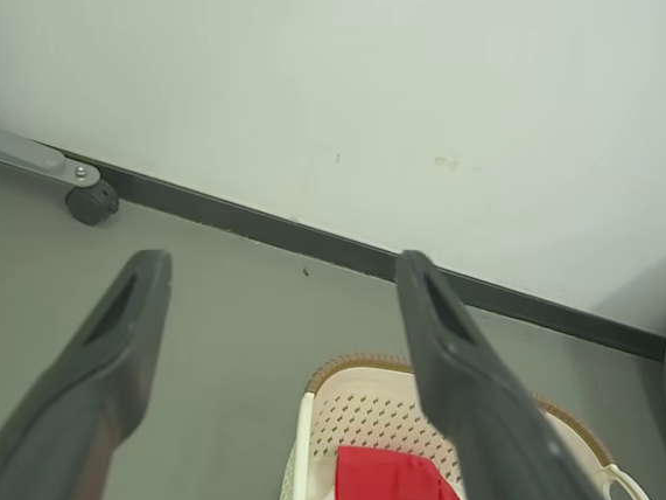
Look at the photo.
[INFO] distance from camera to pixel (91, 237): 27.2 inches
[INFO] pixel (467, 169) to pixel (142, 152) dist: 16.4 inches
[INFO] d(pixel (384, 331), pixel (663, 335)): 16.9 inches
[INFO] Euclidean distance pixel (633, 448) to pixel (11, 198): 34.1 inches
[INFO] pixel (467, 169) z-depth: 27.9 inches
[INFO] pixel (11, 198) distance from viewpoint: 27.2 inches
